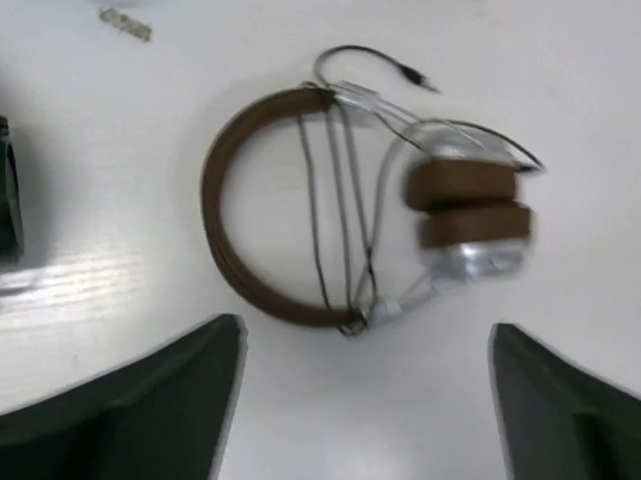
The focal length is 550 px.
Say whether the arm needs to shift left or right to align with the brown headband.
Left.
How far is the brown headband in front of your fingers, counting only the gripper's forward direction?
Around 21.0 cm.
